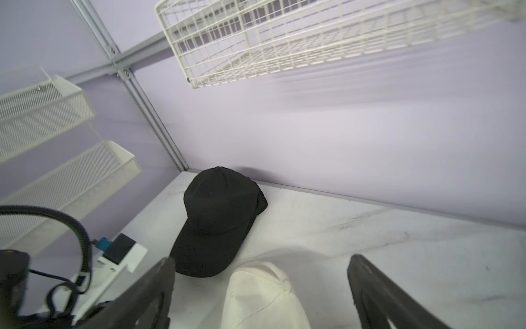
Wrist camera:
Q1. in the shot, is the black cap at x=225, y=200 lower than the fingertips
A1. No.

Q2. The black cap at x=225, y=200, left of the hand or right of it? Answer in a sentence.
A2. In this image, the black cap at x=225, y=200 sits on the gripper's left.

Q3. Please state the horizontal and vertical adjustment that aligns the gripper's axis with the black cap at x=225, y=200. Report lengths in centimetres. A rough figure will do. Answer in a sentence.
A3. It's 7 centimetres left and 15 centimetres down in the gripper's frame.

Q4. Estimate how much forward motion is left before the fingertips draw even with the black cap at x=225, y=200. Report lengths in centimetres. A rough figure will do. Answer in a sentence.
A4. Projected onto the approach axis, the distance from the fingertips to the black cap at x=225, y=200 comes to 25 centimetres.

